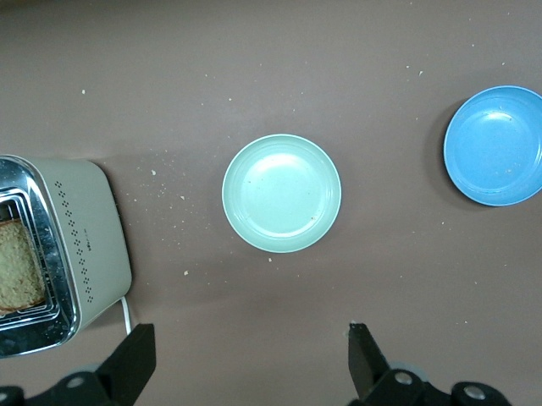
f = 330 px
Turning the image 90 degrees counterclockwise, in which half would the toaster land, bottom or top?
Answer:
bottom
Which direction in the camera image, right or left, would you advise sending the gripper so it ends up farther from the toaster?
Answer:
right
